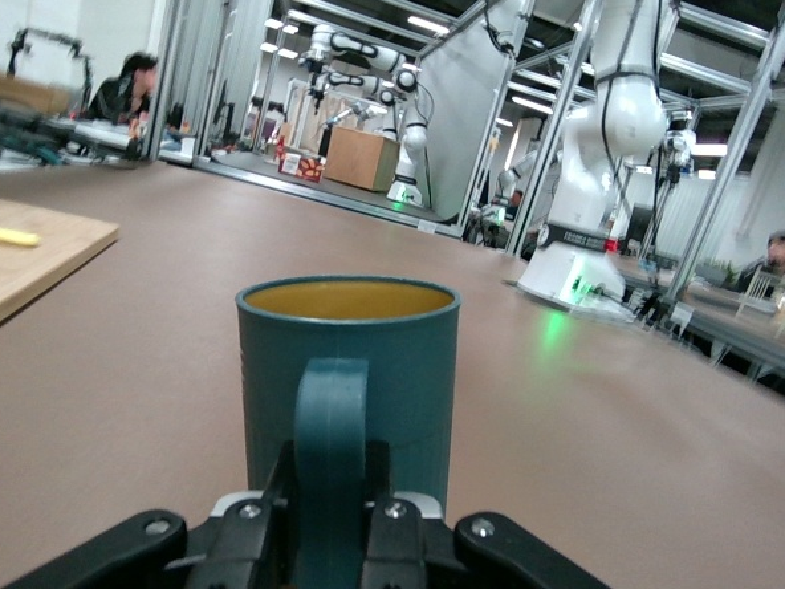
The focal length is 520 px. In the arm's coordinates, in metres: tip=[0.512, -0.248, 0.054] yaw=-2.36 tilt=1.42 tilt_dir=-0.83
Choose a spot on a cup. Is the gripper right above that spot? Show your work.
Cup: pixel (381, 330)
Going straight down, the gripper lands at: (334, 471)
Gap right in the picture ≈ 0.002 m
Gap up in the picture ≈ -0.002 m
Picture right, in the arm's axes = (cos(yaw), sin(yaw)) = (cos(-2.36), sin(-2.36)) = (-0.710, -0.704)
Picture up, in the arm's axes = (-sin(yaw), cos(yaw)) = (0.704, -0.710)
Move = gap right × picture right + gap up × picture up = 0.002 × (-0.710, -0.704) + (-0.002) × (0.704, -0.710) = (-0.003, 0.000) m
Target = tip + move = (0.512, -0.248) + (-0.003, 0.000) = (0.509, -0.248) m
Distance to move = √((-0.003)² + 0.000²) = 0.003 m
Lined up (within 0.02 m)? 0.003 < 0.02, so yes
